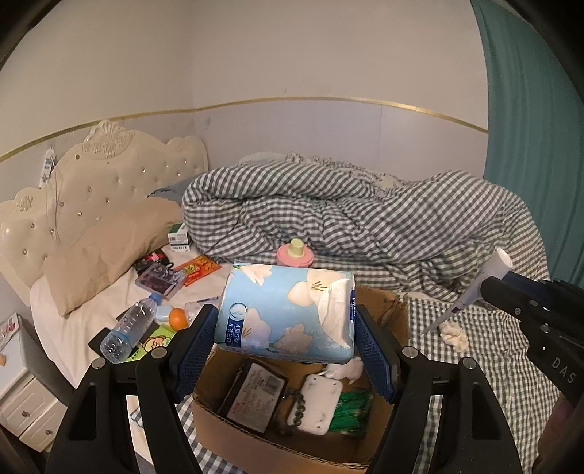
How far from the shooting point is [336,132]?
1201 millimetres

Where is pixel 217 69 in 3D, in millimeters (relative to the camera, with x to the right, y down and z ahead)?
(-489, -1339, 1216)

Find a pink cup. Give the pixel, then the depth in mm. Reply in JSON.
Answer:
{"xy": [295, 253], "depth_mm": 493}

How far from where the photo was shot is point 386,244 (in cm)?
51.1

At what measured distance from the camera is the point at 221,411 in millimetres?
243

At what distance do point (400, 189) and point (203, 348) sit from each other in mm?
565

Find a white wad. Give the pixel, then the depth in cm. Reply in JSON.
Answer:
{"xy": [453, 332], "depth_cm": 37.5}

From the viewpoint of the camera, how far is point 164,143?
4.094 ft

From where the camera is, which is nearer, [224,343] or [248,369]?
[224,343]

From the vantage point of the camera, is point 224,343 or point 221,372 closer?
point 224,343

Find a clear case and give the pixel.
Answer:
[160, 281]

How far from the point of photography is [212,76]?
1.257m

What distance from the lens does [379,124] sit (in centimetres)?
108.3

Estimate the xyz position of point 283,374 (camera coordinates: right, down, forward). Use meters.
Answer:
(0.000, 0.227, 0.366)

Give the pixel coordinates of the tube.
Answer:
(475,292)

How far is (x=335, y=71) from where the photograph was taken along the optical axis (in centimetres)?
100.8

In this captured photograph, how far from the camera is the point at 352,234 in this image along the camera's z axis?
0.538 meters

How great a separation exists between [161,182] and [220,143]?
560 millimetres

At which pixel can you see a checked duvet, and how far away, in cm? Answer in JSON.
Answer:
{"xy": [365, 226], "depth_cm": 52.8}

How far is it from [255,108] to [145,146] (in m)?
0.757

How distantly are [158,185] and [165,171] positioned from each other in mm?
104

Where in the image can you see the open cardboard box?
(263, 452)

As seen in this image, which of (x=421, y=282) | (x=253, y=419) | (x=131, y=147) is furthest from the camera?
(x=131, y=147)
